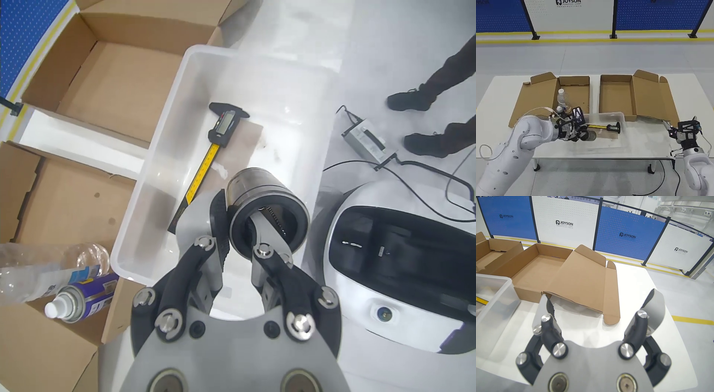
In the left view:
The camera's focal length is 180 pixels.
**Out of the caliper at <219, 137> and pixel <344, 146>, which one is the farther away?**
pixel <344, 146>

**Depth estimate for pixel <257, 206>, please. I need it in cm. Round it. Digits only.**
12

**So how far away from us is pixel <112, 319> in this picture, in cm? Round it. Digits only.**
22

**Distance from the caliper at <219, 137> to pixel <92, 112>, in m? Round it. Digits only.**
0.27

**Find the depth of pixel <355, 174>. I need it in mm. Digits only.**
963

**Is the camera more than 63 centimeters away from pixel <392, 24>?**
Yes.

